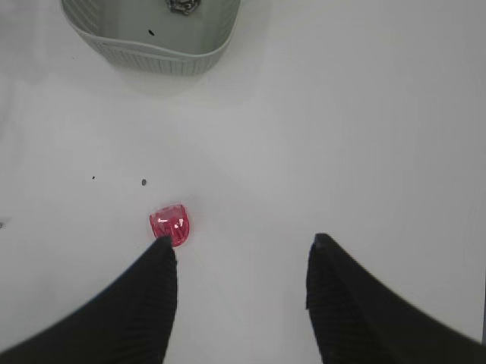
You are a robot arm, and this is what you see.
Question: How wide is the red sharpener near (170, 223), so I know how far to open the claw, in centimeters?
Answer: 3.6 cm

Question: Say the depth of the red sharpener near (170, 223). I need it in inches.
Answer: 14.8 in

